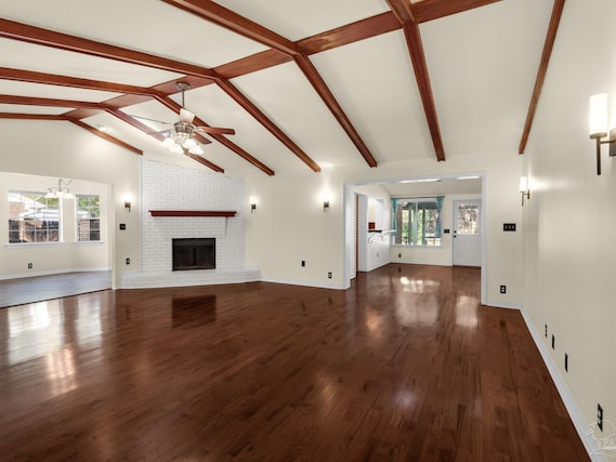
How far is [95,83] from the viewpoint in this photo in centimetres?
391

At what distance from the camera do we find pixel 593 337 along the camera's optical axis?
180 centimetres

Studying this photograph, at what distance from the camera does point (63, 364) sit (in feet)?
9.76

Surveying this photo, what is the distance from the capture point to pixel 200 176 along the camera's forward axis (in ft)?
23.3

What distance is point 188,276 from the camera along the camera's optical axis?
683 centimetres

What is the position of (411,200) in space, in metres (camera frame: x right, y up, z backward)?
(3.37, 0.98, -10.22)

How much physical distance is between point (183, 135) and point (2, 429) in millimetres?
2801

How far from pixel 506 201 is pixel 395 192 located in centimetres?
498

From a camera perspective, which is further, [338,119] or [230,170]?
[230,170]

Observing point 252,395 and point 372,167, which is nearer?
point 252,395

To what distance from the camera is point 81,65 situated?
11.3 ft

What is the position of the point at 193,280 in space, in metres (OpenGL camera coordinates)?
(-2.47, -1.07, -6.83)

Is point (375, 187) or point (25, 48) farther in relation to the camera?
point (375, 187)

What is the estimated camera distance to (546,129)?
3108 mm

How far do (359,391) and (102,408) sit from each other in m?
1.89

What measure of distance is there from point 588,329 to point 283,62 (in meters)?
3.51

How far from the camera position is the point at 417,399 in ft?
7.71

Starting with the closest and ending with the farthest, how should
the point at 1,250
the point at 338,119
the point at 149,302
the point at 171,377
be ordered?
1. the point at 171,377
2. the point at 338,119
3. the point at 149,302
4. the point at 1,250

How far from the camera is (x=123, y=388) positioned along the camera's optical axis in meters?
2.53

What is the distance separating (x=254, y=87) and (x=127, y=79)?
1.59 metres

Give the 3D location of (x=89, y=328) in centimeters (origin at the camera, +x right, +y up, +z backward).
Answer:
(-276, -123, -401)

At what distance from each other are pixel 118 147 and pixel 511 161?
23.4 ft

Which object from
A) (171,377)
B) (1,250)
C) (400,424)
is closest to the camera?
(400,424)
